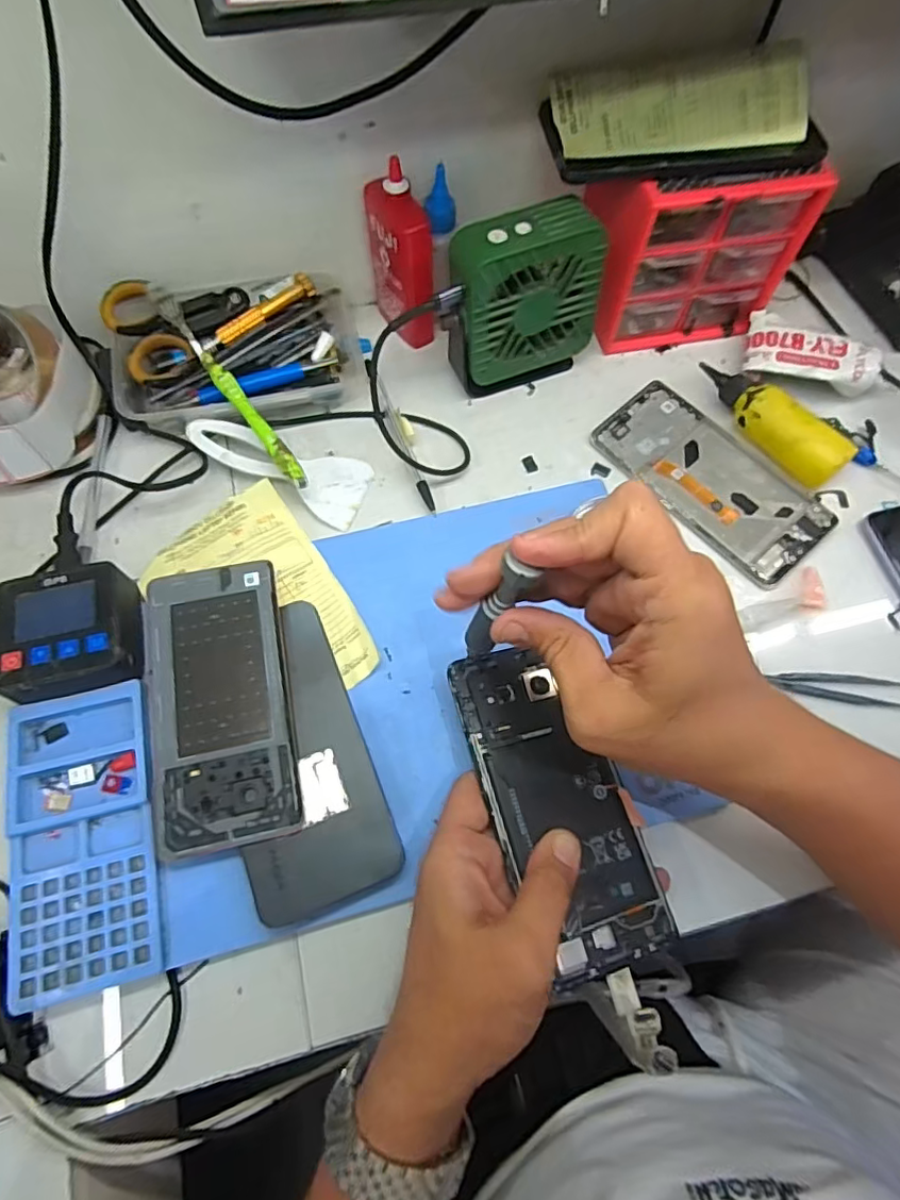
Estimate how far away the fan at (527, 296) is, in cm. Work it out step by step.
Opposite edges: (527, 207), (527, 383)
True size ≈ 12.1 cm
Size in the image = 383 - 207 = 176 px
Focal length ≈ 600 px
Depth = focal length * true size / size in the image = 600 * 12.1 / 176 = 41.2 cm
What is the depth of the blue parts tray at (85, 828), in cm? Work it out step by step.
Opposite edges: (69, 696), (87, 996)
True size ≈ 15.9 cm
Size in the image = sqrt((87 - 69)^2 + (996 - 696)^2) = 301 px
Depth = focal length * true size / size in the image = 600 * 15.9 / 301 = 31.7 cm
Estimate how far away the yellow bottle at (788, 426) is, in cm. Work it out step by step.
Opposite edges: (700, 362), (846, 465)
True size ≈ 12.6 cm
Size in the image = sqrt((846 - 700)^2 + (465 - 362)^2) = 179 px
Depth = focal length * true size / size in the image = 600 * 12.6 / 179 = 42.2 cm
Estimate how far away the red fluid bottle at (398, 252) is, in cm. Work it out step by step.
Opposite edges: (391, 155), (416, 349)
True size ≈ 13.9 cm
Size in the image = sqrt((416 - 391)^2 + (349 - 155)^2) = 196 px
Depth = focal length * true size / size in the image = 600 * 13.9 / 196 = 42.6 cm
